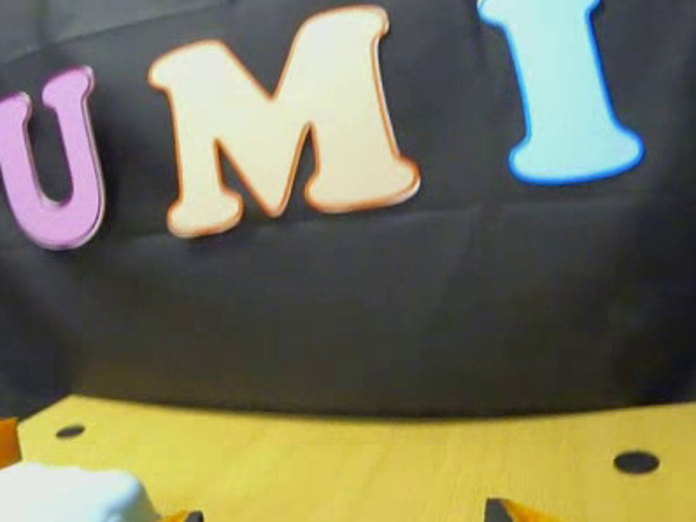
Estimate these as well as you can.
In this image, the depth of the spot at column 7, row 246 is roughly 857 millimeters.
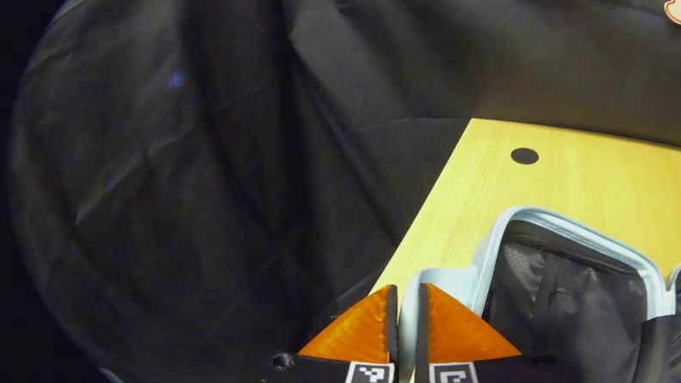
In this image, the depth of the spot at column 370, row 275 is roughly 824 millimeters.
